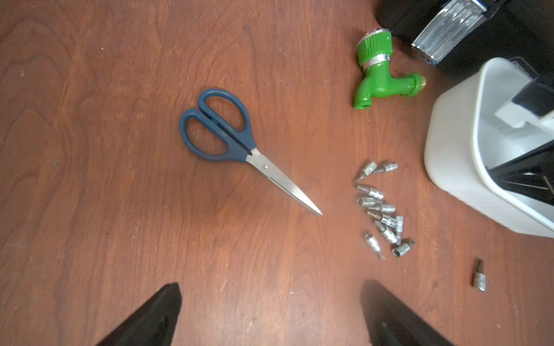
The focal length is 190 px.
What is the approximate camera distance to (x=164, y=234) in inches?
6.71

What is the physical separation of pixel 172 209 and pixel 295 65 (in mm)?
197

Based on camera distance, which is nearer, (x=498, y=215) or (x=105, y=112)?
(x=105, y=112)

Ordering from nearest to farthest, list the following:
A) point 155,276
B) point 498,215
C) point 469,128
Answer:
point 155,276 → point 469,128 → point 498,215

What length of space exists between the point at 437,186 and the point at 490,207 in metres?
0.061

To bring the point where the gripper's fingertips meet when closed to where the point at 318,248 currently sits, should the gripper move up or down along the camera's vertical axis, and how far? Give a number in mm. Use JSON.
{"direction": "down", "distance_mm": 22}

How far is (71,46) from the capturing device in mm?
168

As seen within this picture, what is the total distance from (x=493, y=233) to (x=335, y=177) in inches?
10.84

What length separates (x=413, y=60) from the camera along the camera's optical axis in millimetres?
284

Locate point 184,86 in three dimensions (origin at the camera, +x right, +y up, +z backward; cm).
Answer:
(-8.7, 8.3, -19.0)

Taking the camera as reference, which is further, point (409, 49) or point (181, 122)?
point (409, 49)

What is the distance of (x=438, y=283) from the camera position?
0.822 feet

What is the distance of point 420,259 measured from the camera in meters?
0.247

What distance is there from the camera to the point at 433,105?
28.5cm

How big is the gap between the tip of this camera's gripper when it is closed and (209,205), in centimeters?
11.0

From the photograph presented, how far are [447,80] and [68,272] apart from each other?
1.638ft

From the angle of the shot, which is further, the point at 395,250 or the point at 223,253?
the point at 395,250

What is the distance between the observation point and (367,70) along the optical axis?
9.39 inches

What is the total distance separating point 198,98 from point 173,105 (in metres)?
0.025

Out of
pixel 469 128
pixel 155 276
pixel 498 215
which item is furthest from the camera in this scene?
pixel 498 215

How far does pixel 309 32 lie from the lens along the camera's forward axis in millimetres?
239

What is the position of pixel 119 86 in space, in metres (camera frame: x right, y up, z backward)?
(-0.138, 0.076, -0.174)

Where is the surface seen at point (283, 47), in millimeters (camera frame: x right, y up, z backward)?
(12, 142, -226)

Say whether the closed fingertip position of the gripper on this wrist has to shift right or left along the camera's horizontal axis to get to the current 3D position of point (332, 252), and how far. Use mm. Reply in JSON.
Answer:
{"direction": "right", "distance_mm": 65}

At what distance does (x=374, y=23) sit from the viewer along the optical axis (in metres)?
0.270

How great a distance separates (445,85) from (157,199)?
16.29 inches

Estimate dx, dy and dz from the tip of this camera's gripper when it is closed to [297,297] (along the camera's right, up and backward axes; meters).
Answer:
(0.024, -0.064, -0.102)
